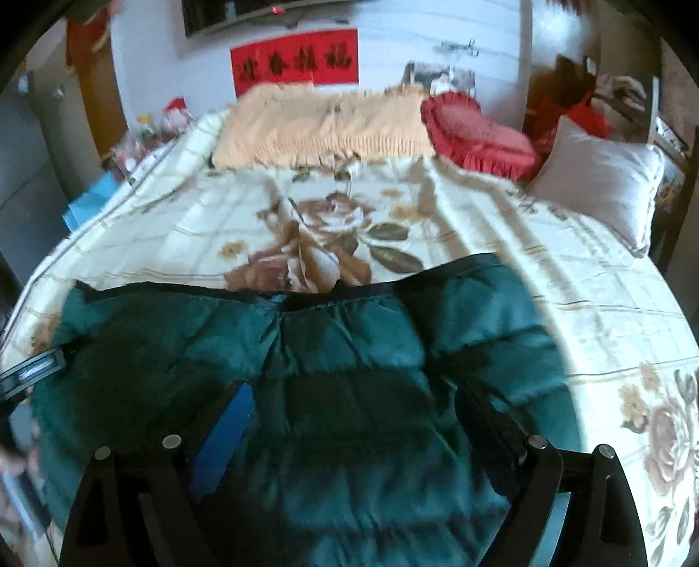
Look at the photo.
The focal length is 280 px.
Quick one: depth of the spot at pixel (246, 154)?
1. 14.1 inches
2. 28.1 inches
2

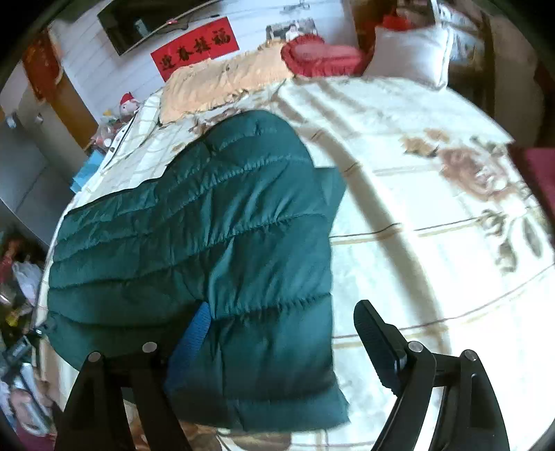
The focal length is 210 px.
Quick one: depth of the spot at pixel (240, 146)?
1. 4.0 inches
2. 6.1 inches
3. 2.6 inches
2

